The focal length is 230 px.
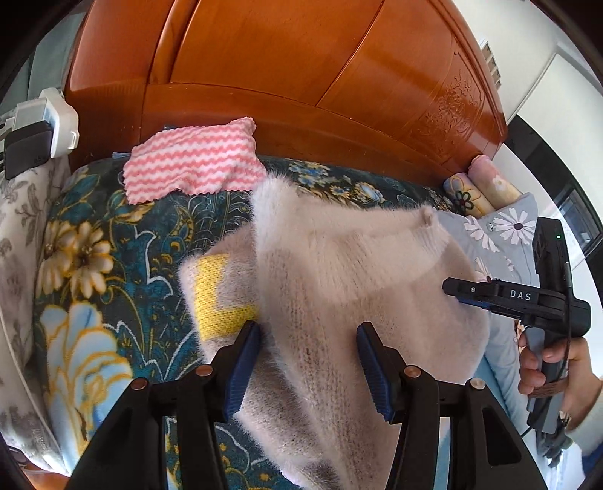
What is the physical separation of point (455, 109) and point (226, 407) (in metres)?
0.780

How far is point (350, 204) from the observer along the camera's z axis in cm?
40.7

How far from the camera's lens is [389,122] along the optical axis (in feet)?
1.371

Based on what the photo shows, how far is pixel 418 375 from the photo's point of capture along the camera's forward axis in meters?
0.069

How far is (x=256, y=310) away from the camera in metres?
0.106

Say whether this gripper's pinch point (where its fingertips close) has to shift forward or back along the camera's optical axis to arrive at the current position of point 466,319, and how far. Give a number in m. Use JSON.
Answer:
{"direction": "forward", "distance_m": 0.058}

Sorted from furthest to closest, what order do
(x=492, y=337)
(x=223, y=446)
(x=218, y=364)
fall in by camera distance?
(x=492, y=337), (x=223, y=446), (x=218, y=364)

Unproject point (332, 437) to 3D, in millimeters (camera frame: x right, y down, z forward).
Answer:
(12, 77, 81)

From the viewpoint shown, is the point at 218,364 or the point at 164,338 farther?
the point at 164,338

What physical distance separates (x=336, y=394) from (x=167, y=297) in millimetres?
159

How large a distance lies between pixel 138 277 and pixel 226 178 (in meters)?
0.162

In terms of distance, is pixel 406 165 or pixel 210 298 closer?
pixel 210 298

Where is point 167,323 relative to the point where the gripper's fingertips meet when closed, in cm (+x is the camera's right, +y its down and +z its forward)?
(-11.3, 1.3, 3.1)

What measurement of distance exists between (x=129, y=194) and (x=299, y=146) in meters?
0.306

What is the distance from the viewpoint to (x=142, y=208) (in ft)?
0.651

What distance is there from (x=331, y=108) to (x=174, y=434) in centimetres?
47.8

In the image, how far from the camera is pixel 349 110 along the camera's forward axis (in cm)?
35.4

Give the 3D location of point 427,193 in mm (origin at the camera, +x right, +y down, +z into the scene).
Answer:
(441, -258, 719)

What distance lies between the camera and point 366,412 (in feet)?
0.303

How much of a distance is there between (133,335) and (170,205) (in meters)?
0.146

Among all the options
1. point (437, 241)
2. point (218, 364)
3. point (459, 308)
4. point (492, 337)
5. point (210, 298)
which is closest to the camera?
point (218, 364)

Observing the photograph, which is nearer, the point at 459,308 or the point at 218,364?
the point at 218,364

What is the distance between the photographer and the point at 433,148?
584 mm

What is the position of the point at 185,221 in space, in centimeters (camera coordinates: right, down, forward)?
(-12.8, -4.7, 22.1)

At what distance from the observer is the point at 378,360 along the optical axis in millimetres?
83

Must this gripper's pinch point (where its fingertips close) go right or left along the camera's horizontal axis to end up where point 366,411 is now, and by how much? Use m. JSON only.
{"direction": "right", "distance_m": 0.030}

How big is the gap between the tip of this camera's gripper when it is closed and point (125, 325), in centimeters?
14.6
